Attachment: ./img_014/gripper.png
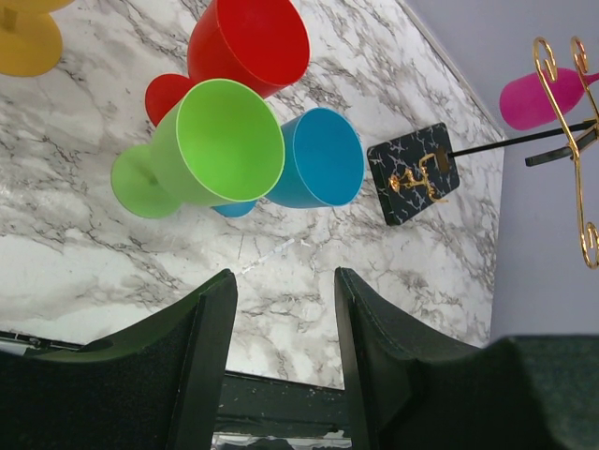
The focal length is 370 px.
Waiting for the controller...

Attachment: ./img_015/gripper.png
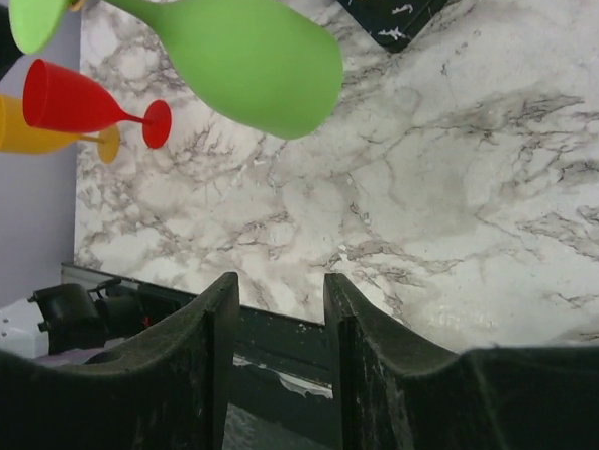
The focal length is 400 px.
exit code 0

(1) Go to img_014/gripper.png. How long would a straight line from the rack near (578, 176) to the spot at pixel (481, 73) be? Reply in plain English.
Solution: About 0.587 m.
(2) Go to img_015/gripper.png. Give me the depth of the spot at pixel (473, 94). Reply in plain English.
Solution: Looks like 0.334 m.
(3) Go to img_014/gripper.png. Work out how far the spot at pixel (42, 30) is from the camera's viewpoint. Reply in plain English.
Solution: Roughly 0.314 m from the viewpoint.
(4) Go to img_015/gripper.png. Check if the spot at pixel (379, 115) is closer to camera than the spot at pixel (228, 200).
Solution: Yes
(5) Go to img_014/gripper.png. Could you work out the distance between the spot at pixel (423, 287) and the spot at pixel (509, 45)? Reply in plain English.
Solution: Approximately 0.558 m.
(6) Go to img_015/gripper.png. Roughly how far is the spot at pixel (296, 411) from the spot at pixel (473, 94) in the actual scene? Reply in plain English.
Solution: Looks like 0.365 m.
